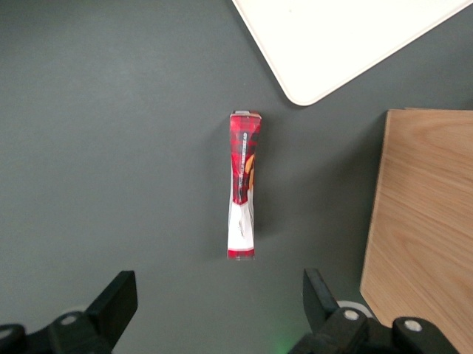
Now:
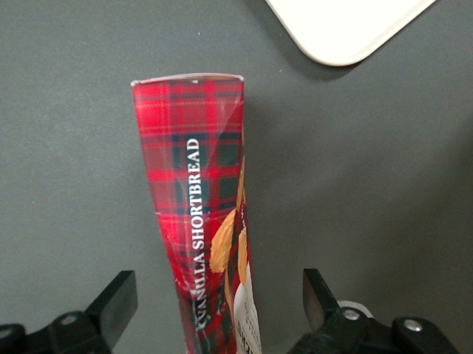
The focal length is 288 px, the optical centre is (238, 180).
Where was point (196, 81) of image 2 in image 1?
[248, 117]
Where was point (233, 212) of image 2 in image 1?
[252, 156]
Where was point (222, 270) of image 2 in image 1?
[247, 173]
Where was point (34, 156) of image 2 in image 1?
[168, 127]
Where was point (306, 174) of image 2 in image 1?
[283, 150]
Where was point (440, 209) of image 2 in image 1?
[343, 174]
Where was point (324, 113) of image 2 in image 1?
[294, 124]
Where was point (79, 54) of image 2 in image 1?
[194, 87]
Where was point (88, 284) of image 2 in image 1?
[180, 186]
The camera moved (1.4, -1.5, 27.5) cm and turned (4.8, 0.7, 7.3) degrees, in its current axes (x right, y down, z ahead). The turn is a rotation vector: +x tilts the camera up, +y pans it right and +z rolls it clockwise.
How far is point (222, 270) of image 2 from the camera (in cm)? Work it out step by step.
Match in image 1: (247, 173)
Lens distortion: small
Corrected for the turn = (247, 173) rotated by (-4.8, -0.7, -7.3) degrees = (244, 196)
Disparity in y = 196 − 270 = -74 px
Pixels from centre = 196 − 180 = 16 px
Depth = (focal length × move down − pixels from centre × move ahead) ÷ disparity = (288 × (-1.5) − 16 × 27.5) ÷ (-74) = (-432 − 440) ÷ (-74) = -872 ÷ (-74) = 11.8 cm
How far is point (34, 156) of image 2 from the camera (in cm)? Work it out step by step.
Match in image 1: (168, 127)
Lens distortion: small
Corrected for the turn = (168, 127) rotated by (-4.8, -0.7, -7.3) degrees = (160, 161)
Disparity in x = 160 − 34 = 126 px
Pixels from centre = 160 − 238 = -78 px
Depth = (focal length × move right − pixels from centre × move ahead) ÷ disparity = (288 × 1.4 − (-78) × 27.5) ÷ 126 = (403.2 − (-2145)) ÷ 126 = 2548.2 ÷ 126 = 20.2 cm
